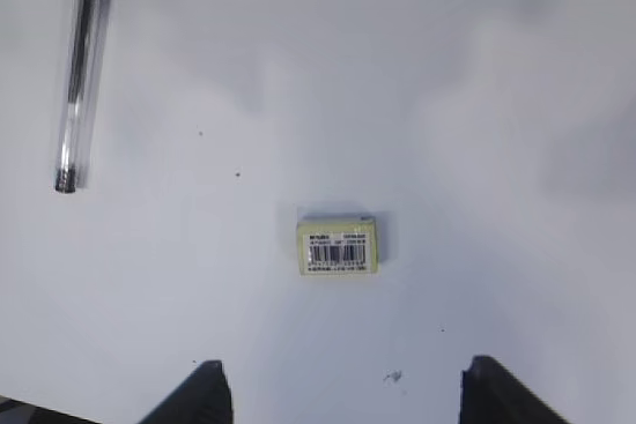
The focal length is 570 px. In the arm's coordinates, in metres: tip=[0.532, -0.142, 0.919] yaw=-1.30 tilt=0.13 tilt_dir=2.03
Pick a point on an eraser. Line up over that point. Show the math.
Eraser: at (339, 247)
Where the gripper would land: (373, 187)
Gap right in the picture ≈ -0.013 m
Gap up in the picture ≈ -0.021 m
Picture right, in the arm's axes = (cos(yaw), sin(yaw)) = (cos(-1.30), sin(-1.30)) = (0.267, -0.964)
Picture up, in the arm's axes = (-sin(yaw), cos(yaw)) = (0.964, 0.267)
Move = gap right · picture right + gap up · picture up = -0.013 · (0.267, -0.964) + (-0.021) · (0.964, 0.267) = (-0.024, 0.007) m
Goal = tip + move = (0.532, -0.142) + (-0.024, 0.007) = (0.508, -0.135) m
Distance to move = √((-0.024)² + 0.007²) = 0.025 m
Lined up before the move (within 0.02 m)? 0.025 ≥ 0.02, so no
